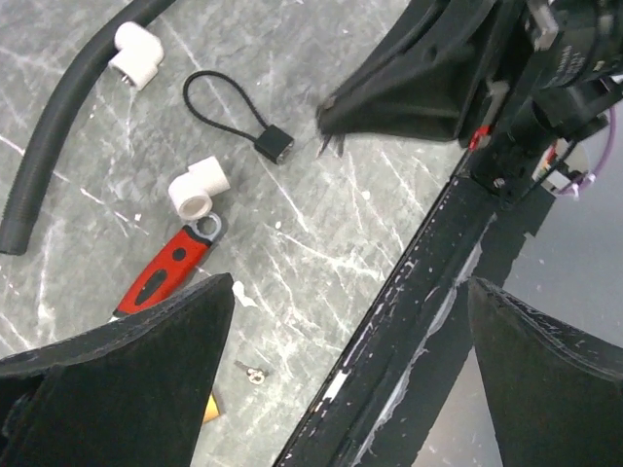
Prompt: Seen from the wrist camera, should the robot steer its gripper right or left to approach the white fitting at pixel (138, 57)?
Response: left

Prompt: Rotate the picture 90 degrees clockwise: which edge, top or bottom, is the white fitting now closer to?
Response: top

